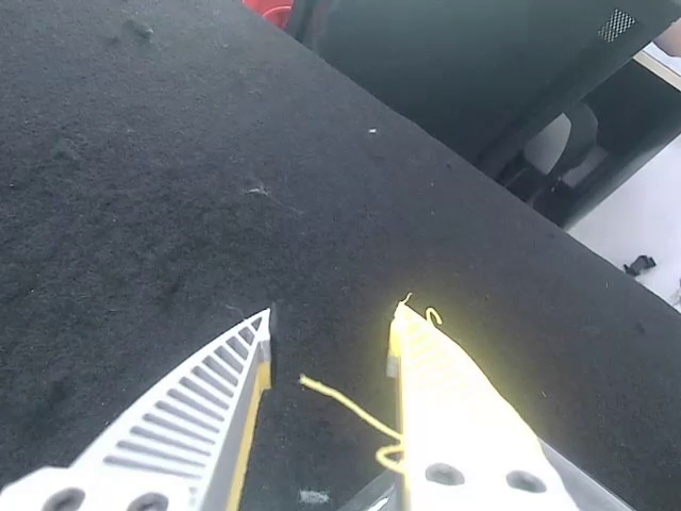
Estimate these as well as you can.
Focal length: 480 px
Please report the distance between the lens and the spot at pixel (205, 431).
Roughly 89 millimeters.
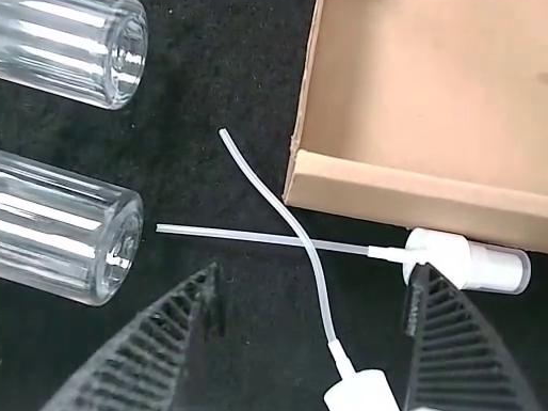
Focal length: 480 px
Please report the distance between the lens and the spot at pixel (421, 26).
Roughly 214 millimeters.
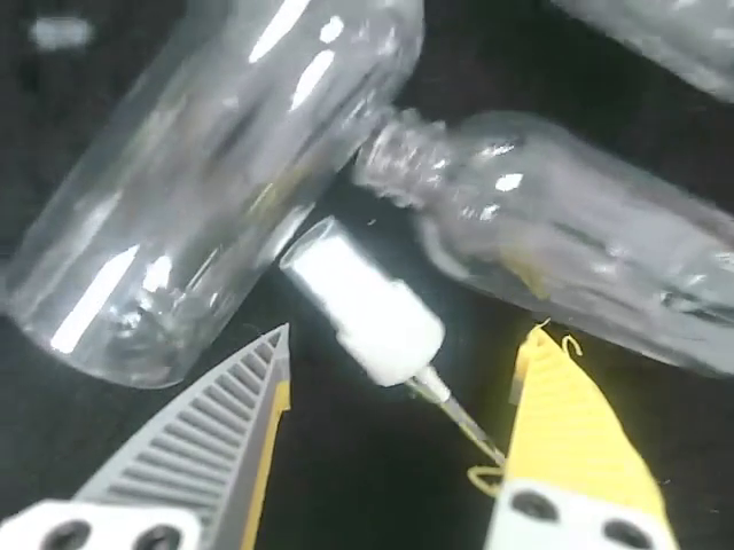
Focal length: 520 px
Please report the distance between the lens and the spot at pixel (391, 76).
Roughly 107 millimeters.
